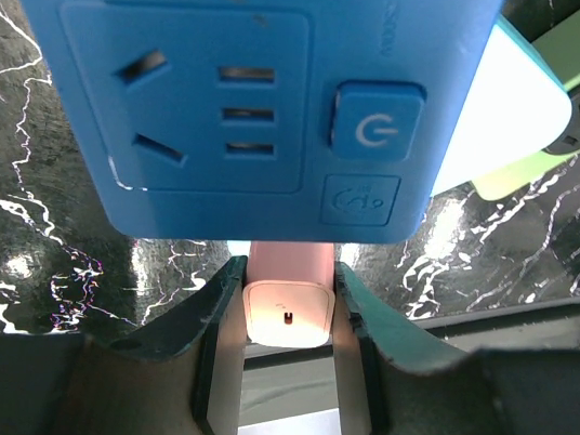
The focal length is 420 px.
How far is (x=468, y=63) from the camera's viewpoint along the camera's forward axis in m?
0.05

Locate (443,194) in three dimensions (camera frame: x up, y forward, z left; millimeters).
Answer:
(13, 229, -84)

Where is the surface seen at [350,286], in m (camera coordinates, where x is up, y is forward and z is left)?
(-0.019, 0.116, -0.016)

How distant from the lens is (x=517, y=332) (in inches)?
15.99

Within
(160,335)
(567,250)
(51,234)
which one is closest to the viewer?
(160,335)

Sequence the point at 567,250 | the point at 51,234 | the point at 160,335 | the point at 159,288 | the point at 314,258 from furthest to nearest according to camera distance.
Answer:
the point at 567,250 > the point at 159,288 > the point at 51,234 > the point at 314,258 > the point at 160,335

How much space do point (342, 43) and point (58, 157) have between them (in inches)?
5.73

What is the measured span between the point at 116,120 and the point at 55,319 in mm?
216

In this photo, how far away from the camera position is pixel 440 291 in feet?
1.02

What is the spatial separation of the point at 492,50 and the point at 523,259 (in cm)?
23.5

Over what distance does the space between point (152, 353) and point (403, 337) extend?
1.75 inches

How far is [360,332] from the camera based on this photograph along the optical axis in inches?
3.49

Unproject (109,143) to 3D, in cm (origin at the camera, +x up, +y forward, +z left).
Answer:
(1.1, 6.5, 2.8)

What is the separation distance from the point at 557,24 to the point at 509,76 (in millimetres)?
71

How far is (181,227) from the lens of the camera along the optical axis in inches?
3.08

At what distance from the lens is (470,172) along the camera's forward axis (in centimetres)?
14.7

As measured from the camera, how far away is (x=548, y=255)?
0.31 metres

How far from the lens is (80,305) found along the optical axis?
0.761 feet

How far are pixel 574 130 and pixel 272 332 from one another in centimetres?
14.4

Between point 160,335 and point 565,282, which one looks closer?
point 160,335

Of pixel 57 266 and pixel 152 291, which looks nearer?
pixel 57 266

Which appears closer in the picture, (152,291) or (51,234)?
(51,234)

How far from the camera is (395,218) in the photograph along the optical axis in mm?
76
